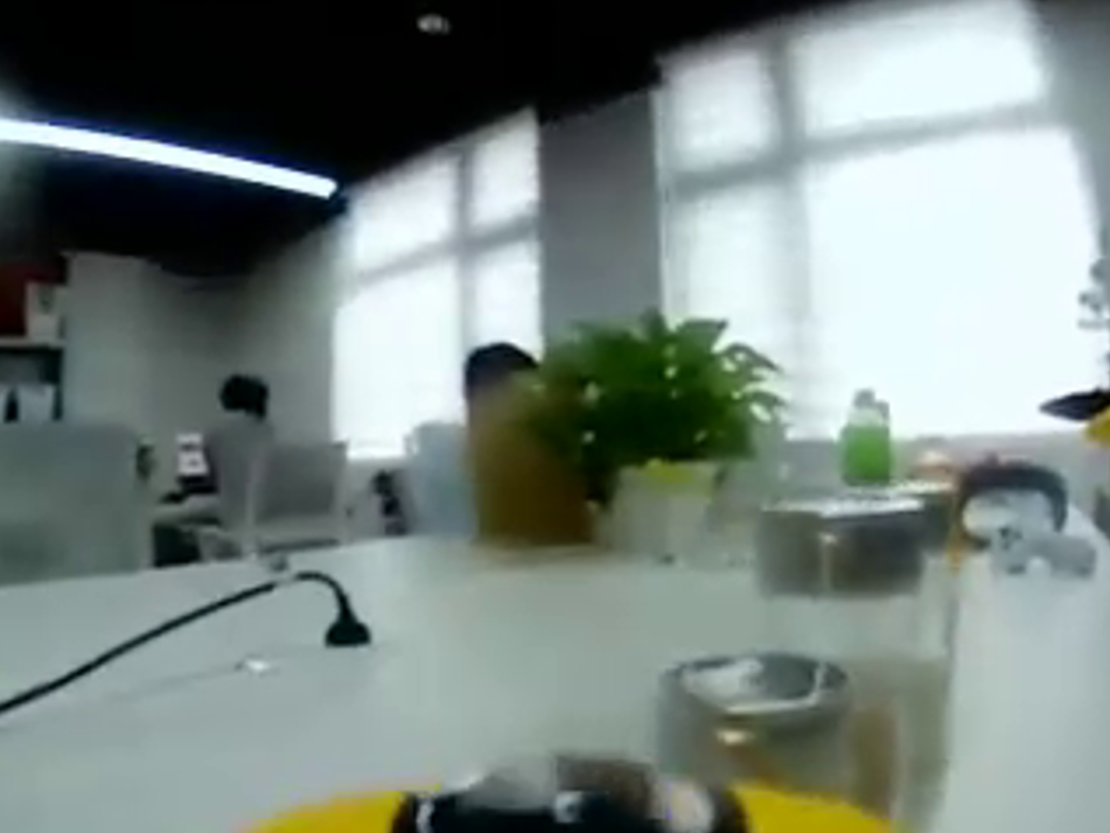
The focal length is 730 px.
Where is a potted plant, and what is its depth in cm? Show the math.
Pixel: (649, 404)
Opposite edges: (585, 488), (712, 321)
Span in pixels = √((712 − 585)² + (488 − 321)²) = 210 px
Real span ≈ 32.5 cm
Depth = focal length × real span / span in pixels = 730 × 32.5 / 210 = 113.0 cm
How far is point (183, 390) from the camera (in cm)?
488.4
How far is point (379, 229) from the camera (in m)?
4.149
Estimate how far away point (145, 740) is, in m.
0.319
